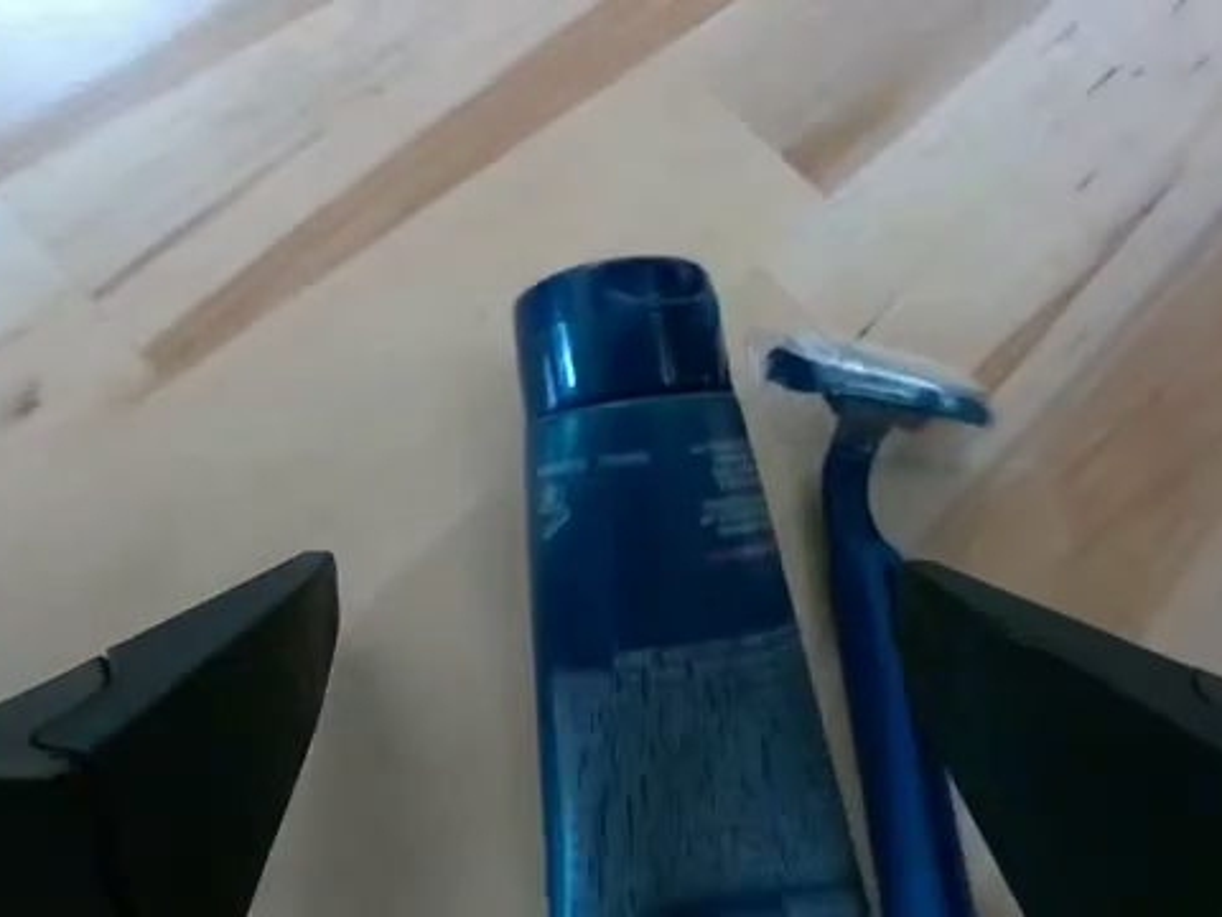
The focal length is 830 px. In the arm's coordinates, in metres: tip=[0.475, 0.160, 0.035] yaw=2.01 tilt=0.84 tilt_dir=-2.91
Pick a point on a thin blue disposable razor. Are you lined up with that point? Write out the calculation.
Thin blue disposable razor: at (874, 587)
Going straight down, the gripper lands at: (618, 608)
Gap right in the image ≈ 0.039 m
Gap up in the image ≈ 0.005 m
Image right, in the arm's axes = (cos(yaw), sin(yaw)) = (cos(2.01), sin(2.01)) = (-0.425, 0.905)
Image up, in the arm's axes = (-sin(yaw), cos(yaw)) = (-0.905, -0.425)
Move = gap right × image right + gap up × image up = 0.039 × (-0.425, 0.905) + 0.005 × (-0.905, -0.425) = (-0.021, 0.033) m
Target = tip + move = (0.475, 0.160) + (-0.021, 0.033) = (0.454, 0.193) m
Length of the move = √((-0.021)² + 0.033²) = 0.039 m
Lined up (within 0.02 m)? 0.039 ≥ 0.02, so no
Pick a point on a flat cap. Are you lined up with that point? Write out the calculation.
Flat cap: at (622, 337)
Going straight down, the gripper lands at: (618, 608)
Gap right in the image ≈ -0.005 m
Gap up in the image ≈ 0.027 m
Image right, in the arm's axes = (cos(yaw), sin(yaw)) = (cos(2.01), sin(2.01)) = (-0.425, 0.905)
Image up, in the arm's axes = (-sin(yaw), cos(yaw)) = (-0.905, -0.425)
Move = gap right × image right + gap up × image up = -0.005 × (-0.425, 0.905) + 0.027 × (-0.905, -0.425) = (-0.022, -0.016) m
Target = tip + move = (0.475, 0.160) + (-0.022, -0.016) = (0.453, 0.144) m
Length of the move = √((-0.022)² + (-0.016)²) = 0.027 m
Lined up (within 0.02 m)? 0.027 ≥ 0.02, so no
